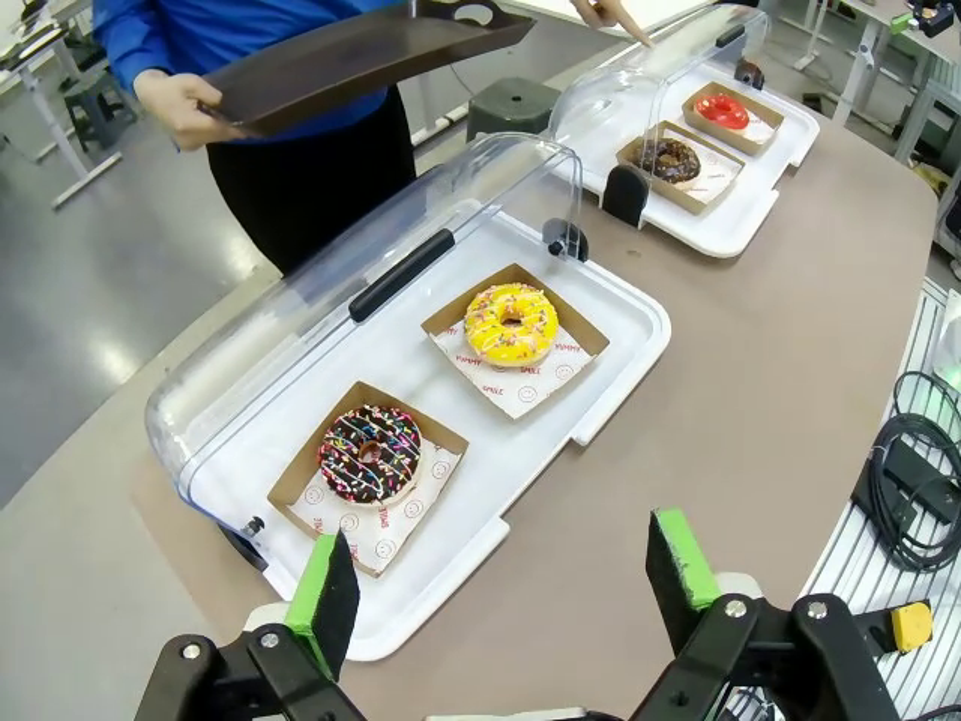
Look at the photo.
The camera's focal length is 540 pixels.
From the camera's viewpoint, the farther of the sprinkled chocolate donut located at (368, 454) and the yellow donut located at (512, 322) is the yellow donut.
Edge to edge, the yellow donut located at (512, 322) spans 9.1 centimeters.
